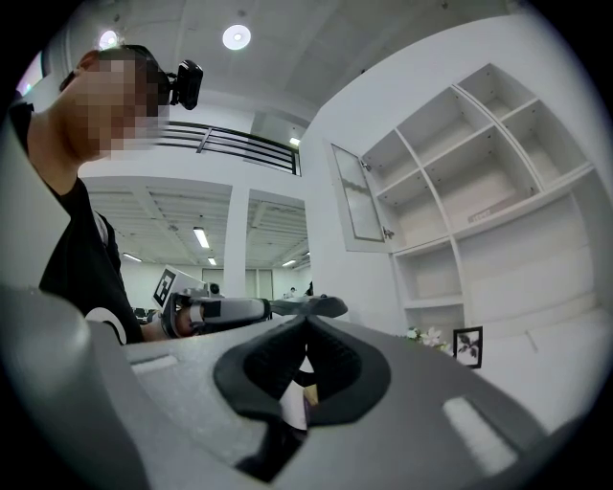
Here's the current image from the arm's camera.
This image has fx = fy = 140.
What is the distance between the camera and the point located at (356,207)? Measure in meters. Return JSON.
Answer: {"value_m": 0.60}
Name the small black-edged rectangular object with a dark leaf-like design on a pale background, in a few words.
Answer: A framed picture
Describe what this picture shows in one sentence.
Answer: A fisheye view past a dark gripper shows a person in a black top wearing a head-mounted device on the left, and a mostly empty white shelving unit on the right of a bright white room.
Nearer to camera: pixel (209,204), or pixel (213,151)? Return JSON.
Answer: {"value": "pixel (213,151)"}
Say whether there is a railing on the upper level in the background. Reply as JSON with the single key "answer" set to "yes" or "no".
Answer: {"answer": "yes"}
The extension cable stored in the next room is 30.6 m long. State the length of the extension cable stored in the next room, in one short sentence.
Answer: The extension cable is 30.6 m long.
